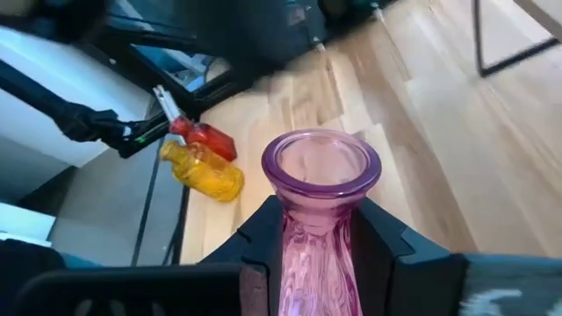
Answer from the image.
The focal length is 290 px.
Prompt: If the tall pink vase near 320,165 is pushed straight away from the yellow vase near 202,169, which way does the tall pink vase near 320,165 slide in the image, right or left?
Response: Right.

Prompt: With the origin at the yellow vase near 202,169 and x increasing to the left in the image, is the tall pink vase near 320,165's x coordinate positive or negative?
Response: Negative.

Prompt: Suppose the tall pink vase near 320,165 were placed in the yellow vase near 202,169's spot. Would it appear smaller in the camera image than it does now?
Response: Yes.

